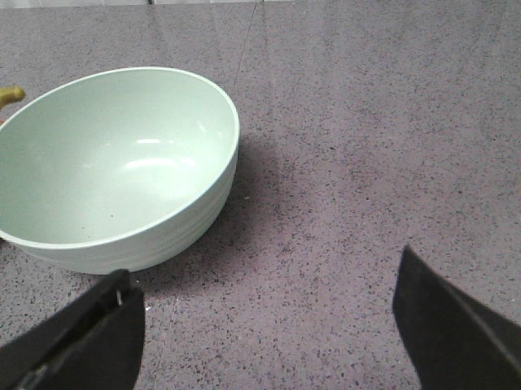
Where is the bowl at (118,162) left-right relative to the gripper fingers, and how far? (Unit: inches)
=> left: 5.6 inches
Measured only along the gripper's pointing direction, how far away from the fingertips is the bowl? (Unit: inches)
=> 11.0 inches
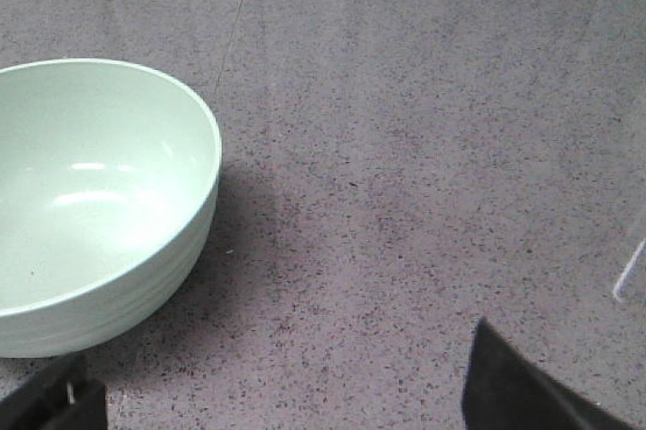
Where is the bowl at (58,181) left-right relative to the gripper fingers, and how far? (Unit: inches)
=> left: 5.8 inches
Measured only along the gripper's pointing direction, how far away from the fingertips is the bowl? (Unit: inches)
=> 11.1 inches
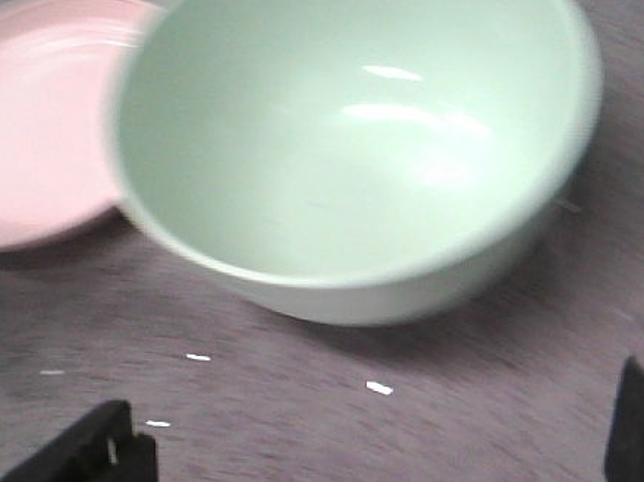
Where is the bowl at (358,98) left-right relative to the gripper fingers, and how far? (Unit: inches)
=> left: 0.3 inches
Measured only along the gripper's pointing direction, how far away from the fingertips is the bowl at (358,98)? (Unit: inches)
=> 11.5 inches
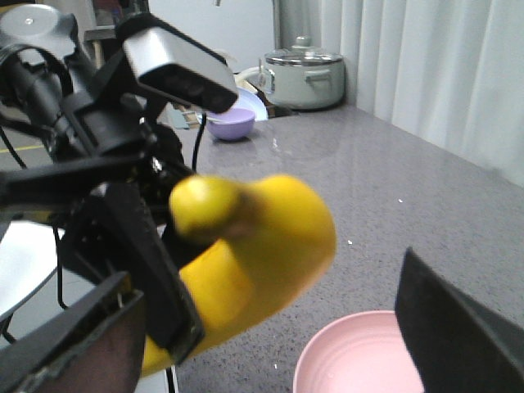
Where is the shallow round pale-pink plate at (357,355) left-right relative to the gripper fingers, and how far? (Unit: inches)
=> right: 3.7 inches
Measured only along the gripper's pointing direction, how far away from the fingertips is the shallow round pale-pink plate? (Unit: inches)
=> 8.8 inches
